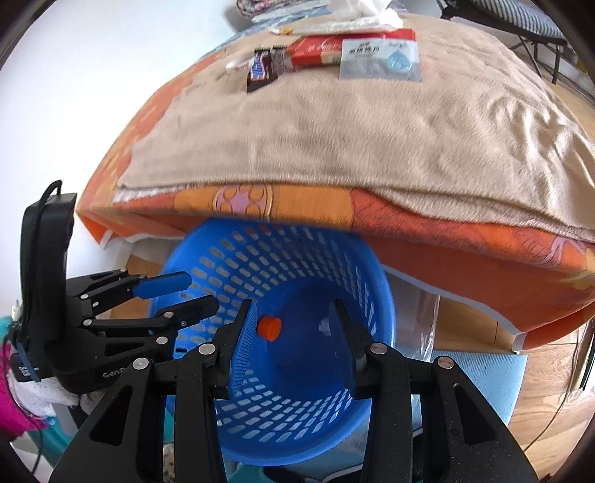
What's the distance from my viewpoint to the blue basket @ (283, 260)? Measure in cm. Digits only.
32.8

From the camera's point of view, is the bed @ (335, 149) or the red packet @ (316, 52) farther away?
red packet

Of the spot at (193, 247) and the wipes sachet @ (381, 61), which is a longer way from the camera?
spot at (193, 247)

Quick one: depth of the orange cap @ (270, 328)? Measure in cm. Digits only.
38.2

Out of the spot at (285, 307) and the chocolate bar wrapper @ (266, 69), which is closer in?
chocolate bar wrapper @ (266, 69)

